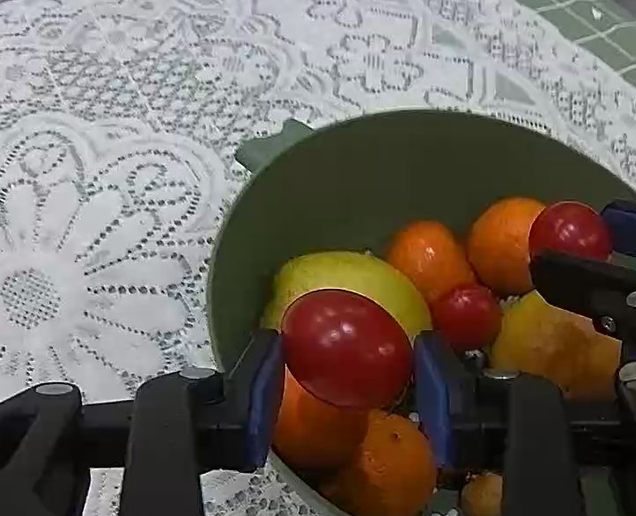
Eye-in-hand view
- How far away from the viewer does the spot at <144, 513> sit (metres)? Round it.
- Approximately 0.07 m.
- What's the distance to the spot at <92, 320> from the camera position (metres)? Round it.
- I'd say 0.29 m.
- Tell me how far into the scene the spot at <570, 291> sits, measured from the camera. Use metres. Round it.
- Its depth is about 0.18 m.
- Give the 3D distance separating the spot at <570, 291> and the spot at <144, 513>. Use metres. Round it.
- ~0.15 m
- The spot at <522, 89> from the spot at <92, 320>, distance (metres)? Round it.
- 0.32 m or so.
- Answer this for the image: the spot at <522, 89> closer to the camera than the spot at <486, 154>? Reply YES or NO.
- NO
- I want to know how far the spot at <10, 343> is from the camera. Use metres. Round it.
- The camera is 0.28 m from the spot at <10, 343>.
- Please report the distance between the lens and the spot at <573, 335>. Use metres. Round it.
- I'd estimate 0.25 m.
